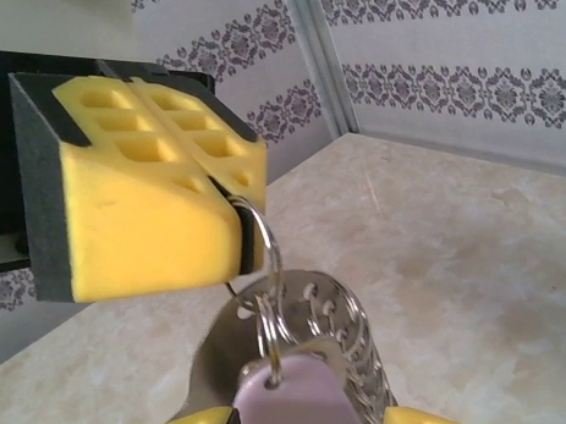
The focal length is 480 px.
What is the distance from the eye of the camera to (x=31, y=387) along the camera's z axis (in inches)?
22.60

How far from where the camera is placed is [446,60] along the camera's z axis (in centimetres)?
63.3

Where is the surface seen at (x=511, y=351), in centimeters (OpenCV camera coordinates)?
(18.4, 11.2, 36.8)

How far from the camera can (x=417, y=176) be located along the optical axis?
2.106 feet

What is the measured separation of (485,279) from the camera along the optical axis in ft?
1.45

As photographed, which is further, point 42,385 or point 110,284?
point 42,385

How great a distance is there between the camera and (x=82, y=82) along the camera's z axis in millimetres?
124

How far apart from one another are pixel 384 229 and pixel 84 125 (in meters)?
0.50

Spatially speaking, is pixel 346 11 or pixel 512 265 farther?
pixel 346 11

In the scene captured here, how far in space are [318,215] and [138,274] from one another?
559 mm

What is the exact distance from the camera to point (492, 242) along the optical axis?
1.578 ft

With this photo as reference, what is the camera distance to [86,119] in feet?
0.36

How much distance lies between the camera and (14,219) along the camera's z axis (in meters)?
0.15

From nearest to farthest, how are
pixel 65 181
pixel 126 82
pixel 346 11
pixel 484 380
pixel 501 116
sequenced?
pixel 65 181, pixel 126 82, pixel 484 380, pixel 501 116, pixel 346 11

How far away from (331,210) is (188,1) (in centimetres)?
36.2

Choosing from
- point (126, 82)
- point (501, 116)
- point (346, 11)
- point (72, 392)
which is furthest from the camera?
point (346, 11)

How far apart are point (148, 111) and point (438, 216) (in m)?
0.48

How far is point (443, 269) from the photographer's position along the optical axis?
0.48 m

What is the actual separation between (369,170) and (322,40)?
9.98 inches

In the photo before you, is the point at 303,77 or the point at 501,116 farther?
the point at 303,77

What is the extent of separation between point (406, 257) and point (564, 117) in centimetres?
24.1

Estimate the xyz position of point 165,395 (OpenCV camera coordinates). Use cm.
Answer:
(-11.8, 18.5, 47.8)

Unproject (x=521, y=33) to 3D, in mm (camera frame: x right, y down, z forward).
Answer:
(261, -195, 526)
